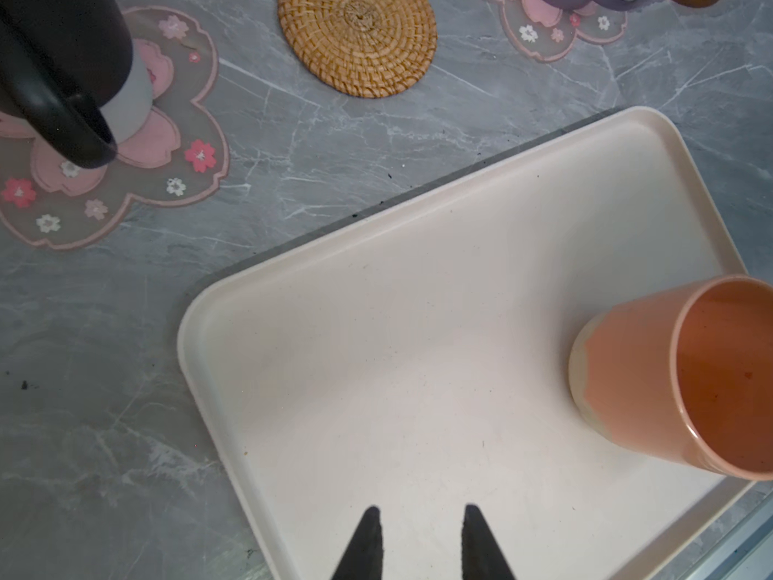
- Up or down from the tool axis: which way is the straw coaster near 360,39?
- Up.
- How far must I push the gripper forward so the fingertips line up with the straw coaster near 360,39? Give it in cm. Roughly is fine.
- 24 cm.
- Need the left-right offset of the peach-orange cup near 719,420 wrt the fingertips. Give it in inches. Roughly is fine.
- Right: 7 in.
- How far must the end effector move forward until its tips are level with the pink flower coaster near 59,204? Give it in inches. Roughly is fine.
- 6 in.
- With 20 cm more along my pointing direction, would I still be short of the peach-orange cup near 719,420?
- No.
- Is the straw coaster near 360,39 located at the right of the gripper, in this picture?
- No.
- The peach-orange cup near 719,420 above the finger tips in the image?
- Yes.
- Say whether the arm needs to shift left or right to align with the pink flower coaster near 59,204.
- Left.
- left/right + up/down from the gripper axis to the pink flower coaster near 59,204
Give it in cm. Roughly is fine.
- Left: 20 cm and up: 5 cm.
